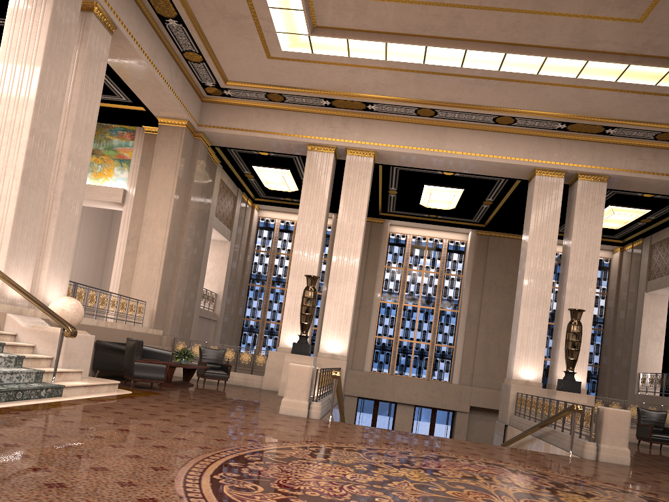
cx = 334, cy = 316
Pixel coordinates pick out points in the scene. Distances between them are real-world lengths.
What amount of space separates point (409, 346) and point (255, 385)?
8.69m

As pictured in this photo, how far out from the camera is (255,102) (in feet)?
48.6

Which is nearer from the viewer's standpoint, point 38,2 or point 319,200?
point 38,2

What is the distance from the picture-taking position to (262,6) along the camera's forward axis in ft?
35.4

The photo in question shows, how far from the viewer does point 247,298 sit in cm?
2213

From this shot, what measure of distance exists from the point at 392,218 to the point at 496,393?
7.26 metres

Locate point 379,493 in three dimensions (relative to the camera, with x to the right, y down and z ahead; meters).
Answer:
(0.35, 1.34, 4.40)

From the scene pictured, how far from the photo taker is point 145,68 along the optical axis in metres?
11.9

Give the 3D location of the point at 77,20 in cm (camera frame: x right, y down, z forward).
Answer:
(-416, -479, 931)

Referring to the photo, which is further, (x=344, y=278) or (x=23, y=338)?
(x=344, y=278)

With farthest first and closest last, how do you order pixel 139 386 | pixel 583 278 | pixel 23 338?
pixel 583 278, pixel 139 386, pixel 23 338

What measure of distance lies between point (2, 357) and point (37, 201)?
117 inches

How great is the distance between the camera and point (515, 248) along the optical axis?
20863 mm

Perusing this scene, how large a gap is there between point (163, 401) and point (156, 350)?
4425 mm

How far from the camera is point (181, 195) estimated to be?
14.7 metres

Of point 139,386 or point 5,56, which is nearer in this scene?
point 5,56

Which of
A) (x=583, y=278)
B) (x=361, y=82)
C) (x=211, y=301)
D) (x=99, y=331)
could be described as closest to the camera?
(x=99, y=331)

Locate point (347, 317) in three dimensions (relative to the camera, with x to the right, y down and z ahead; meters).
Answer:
(0.33, 0.01, 14.39)

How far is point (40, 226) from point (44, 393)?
331 centimetres

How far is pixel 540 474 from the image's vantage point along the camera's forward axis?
6471 mm

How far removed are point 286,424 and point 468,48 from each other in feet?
26.9

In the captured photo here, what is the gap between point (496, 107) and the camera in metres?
13.5

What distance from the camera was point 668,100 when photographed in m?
12.1
